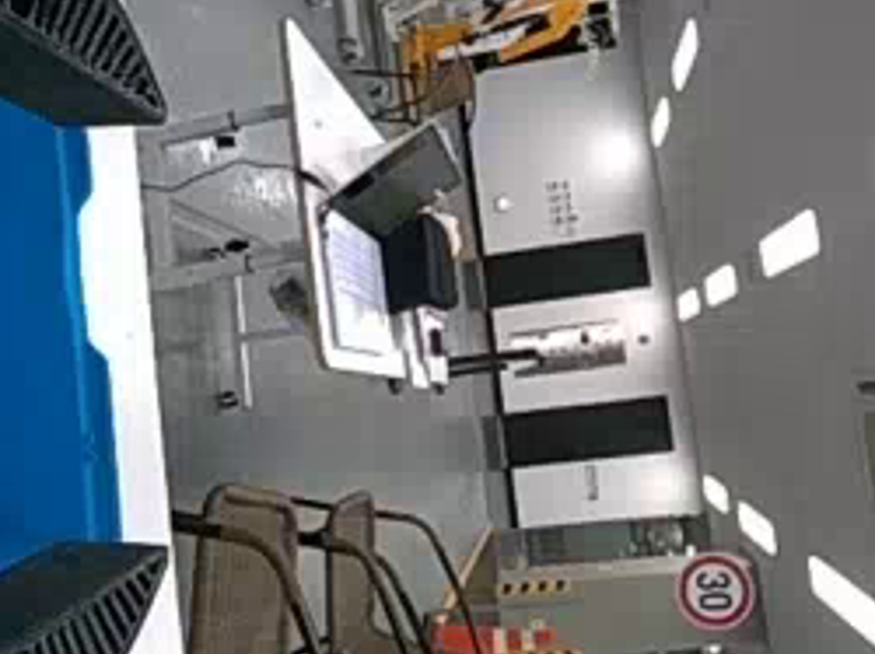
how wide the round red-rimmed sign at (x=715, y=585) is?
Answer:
0.48 m
